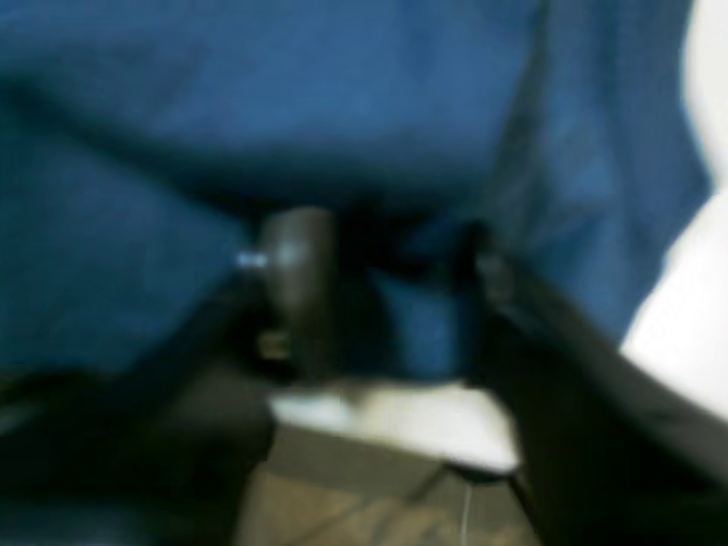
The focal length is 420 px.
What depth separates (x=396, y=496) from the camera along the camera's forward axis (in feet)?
2.927

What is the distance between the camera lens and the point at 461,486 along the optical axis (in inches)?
34.88

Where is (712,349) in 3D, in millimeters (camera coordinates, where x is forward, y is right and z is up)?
(137, 122, -27)

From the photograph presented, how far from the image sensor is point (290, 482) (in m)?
0.890

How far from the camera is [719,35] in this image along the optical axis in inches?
5.03

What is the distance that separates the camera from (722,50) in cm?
12.9

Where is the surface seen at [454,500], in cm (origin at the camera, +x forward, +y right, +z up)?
(89.0, 19.8, -49.4)

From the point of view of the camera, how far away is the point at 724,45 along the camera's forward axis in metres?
0.128

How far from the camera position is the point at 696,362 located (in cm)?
13.7

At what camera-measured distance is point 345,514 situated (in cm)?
89.5

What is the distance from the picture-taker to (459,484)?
886 millimetres
